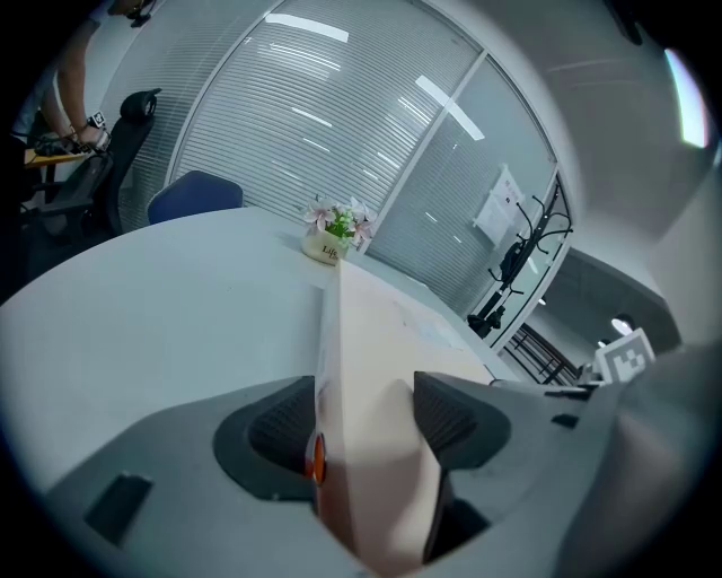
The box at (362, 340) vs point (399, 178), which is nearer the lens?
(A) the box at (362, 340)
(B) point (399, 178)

A

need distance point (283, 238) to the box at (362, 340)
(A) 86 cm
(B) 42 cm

B

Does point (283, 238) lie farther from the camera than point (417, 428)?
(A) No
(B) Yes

B

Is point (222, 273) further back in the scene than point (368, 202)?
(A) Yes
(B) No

B

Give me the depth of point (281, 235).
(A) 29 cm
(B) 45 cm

B

